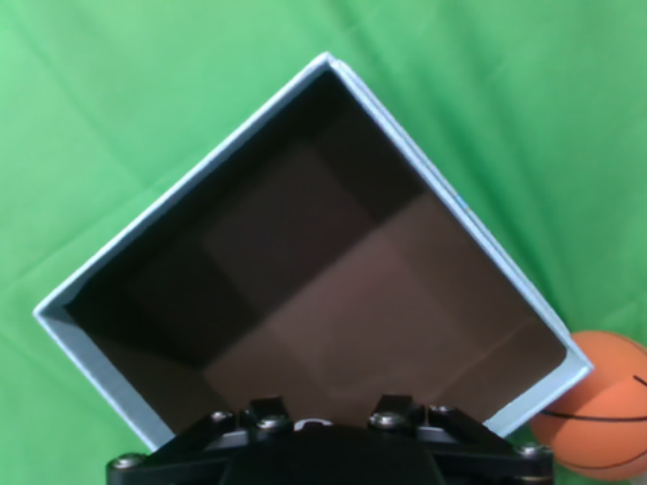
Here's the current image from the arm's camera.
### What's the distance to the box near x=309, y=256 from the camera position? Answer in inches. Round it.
11

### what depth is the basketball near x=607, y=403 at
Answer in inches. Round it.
9

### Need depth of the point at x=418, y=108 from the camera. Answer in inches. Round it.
11

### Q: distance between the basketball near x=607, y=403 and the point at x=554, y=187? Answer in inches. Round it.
4

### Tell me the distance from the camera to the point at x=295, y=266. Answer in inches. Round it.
12

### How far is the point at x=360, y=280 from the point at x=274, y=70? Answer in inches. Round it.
4

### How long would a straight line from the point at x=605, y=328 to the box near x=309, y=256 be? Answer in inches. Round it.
6

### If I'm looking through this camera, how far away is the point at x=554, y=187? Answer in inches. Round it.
11

